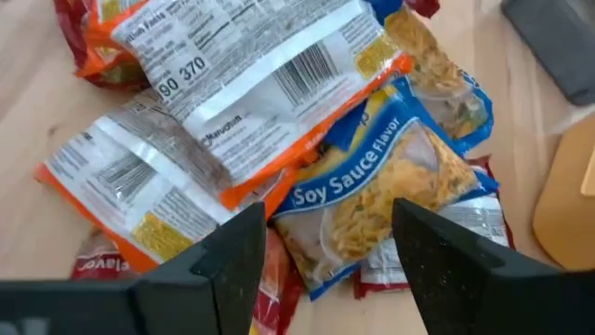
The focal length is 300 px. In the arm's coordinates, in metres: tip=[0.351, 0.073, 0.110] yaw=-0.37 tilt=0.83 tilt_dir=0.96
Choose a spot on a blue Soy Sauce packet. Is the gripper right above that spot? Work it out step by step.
Blue Soy Sauce packet: pixel (372, 186)
Spot straight below the gripper: (276, 254)
Error right in the image ≈ 0.049 m
Error up in the image ≈ 0.035 m
Image right, in the arm's axes = (cos(yaw), sin(yaw)) = (cos(-0.37), sin(-0.37)) = (0.932, -0.362)
Image up, in the arm's axes = (-sin(yaw), cos(yaw)) = (0.362, 0.932)
Move = error right × image right + error up × image up = 0.049 × (0.932, -0.362) + 0.035 × (0.362, 0.932) = (0.058, 0.015) m
Target = tip + move = (0.351, 0.073) + (0.058, 0.015) = (0.409, 0.088) m
Distance to move = √(0.058² + 0.015²) = 0.060 m
Lined up (within 0.02 m)? 0.060 ≥ 0.02, so no
